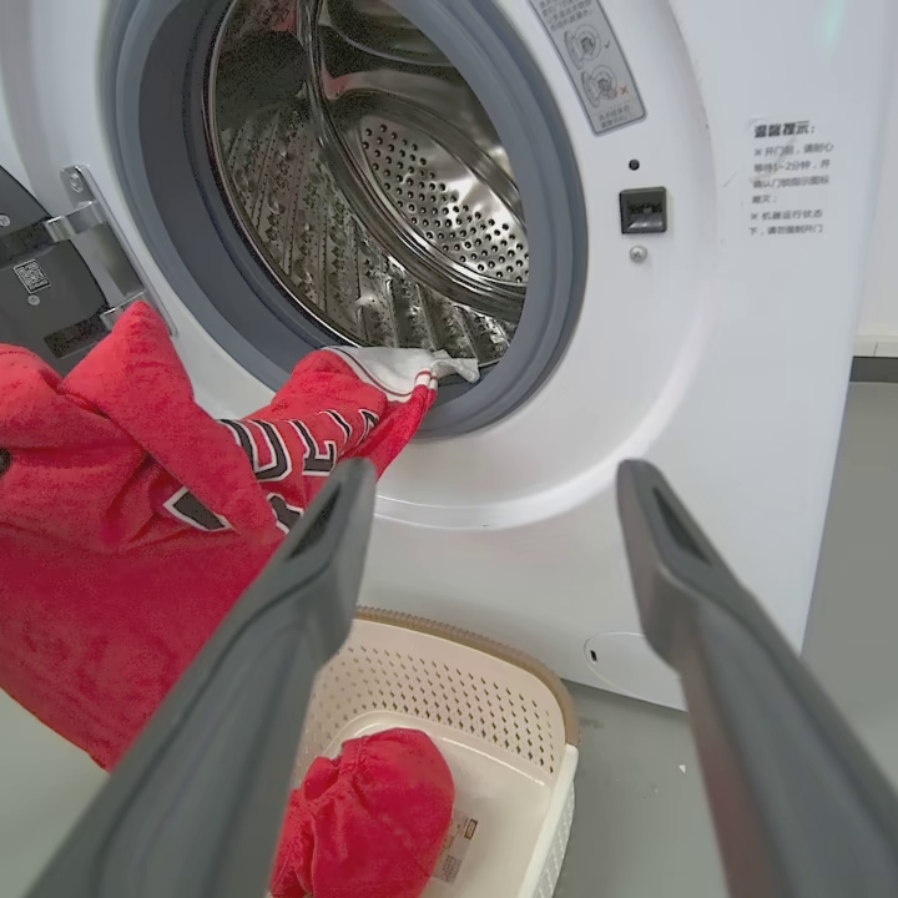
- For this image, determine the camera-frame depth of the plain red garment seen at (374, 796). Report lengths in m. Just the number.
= 0.492
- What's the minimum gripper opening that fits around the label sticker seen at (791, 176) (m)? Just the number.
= 0.031
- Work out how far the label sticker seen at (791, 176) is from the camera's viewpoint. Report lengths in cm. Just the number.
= 25.1
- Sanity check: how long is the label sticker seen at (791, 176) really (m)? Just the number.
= 0.047
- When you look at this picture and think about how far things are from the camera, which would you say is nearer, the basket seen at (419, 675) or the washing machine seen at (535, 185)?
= washing machine
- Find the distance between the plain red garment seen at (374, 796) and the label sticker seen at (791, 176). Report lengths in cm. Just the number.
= 51.5
